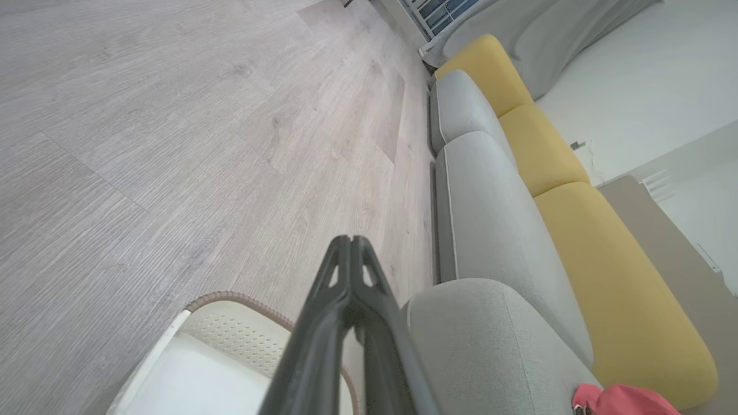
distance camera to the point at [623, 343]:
1167 mm
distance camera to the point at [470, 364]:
573 mm
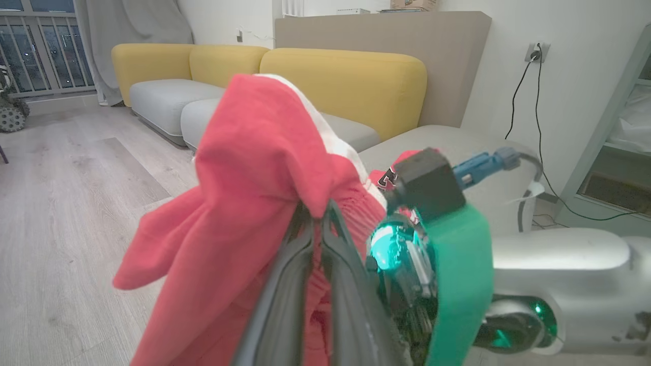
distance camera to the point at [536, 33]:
1110 mm
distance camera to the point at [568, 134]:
1137 mm
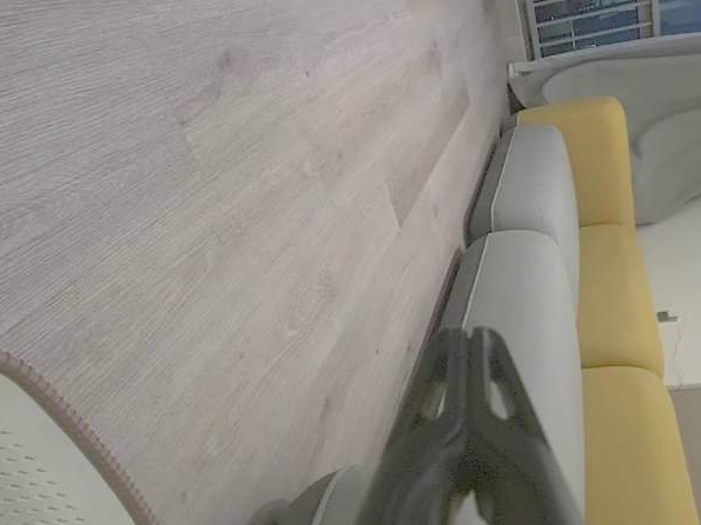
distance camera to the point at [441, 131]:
1946 mm
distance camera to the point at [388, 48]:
1543 mm
